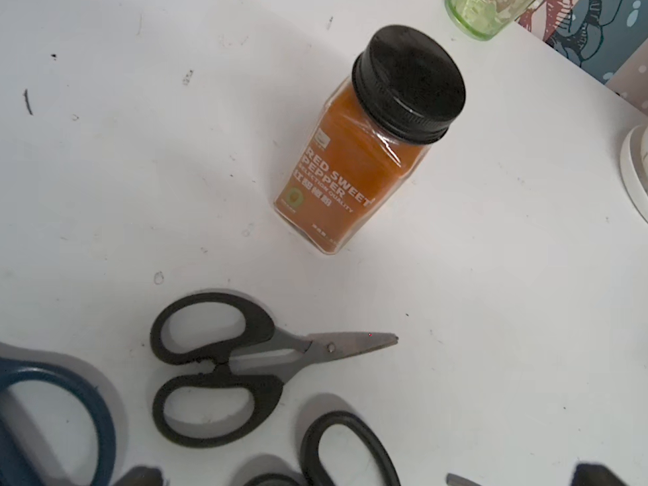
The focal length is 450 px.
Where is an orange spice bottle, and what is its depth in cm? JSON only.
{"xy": [392, 108], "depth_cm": 15.9}
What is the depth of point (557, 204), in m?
0.35
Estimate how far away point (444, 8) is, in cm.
39.2
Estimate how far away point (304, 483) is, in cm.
19.1
